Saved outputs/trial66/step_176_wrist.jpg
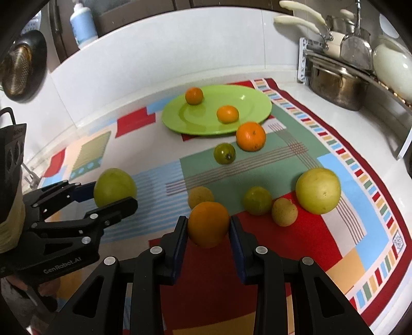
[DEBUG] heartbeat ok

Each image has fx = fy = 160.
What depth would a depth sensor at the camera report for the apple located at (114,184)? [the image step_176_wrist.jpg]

13.3 cm, roughly.

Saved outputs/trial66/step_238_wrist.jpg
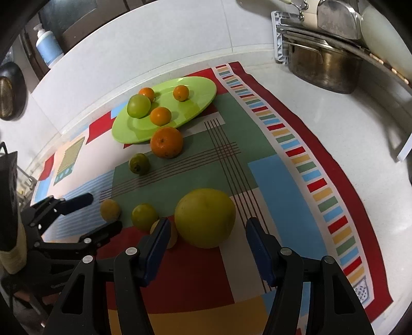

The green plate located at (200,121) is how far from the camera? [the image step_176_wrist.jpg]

Estimated at 28.0 cm.

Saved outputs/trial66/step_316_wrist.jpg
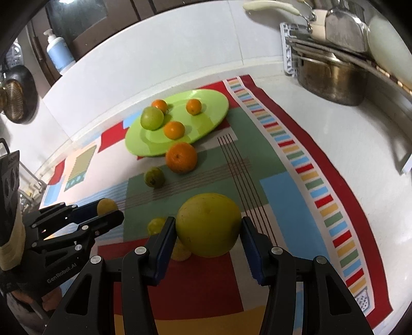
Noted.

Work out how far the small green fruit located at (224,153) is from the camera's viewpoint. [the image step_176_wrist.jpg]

Somewhere near 19.4 cm.

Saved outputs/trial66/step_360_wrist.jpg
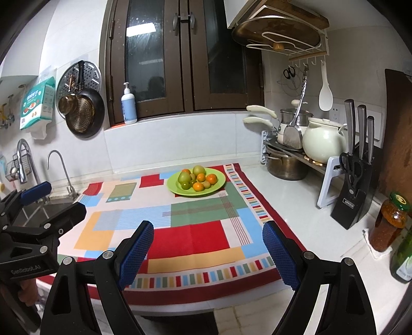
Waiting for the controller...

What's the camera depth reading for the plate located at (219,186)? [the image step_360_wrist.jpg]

Its depth is about 54.6 cm.

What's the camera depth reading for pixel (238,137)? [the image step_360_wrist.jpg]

70.4 cm or so.

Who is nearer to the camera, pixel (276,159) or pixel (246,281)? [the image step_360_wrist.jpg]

Pixel (246,281) is in front.

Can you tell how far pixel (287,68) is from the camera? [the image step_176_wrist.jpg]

About 37.9 cm from the camera.

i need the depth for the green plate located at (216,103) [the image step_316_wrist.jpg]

28.7 cm or so.

